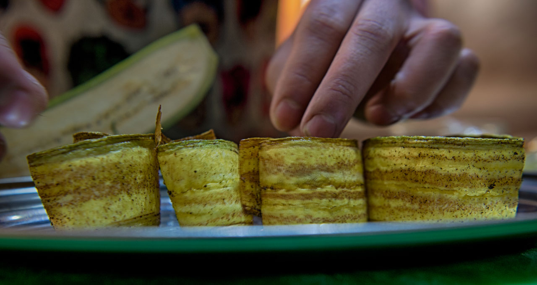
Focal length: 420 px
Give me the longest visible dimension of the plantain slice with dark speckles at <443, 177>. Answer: 7 centimetres
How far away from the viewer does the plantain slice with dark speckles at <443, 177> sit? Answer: 19 centimetres
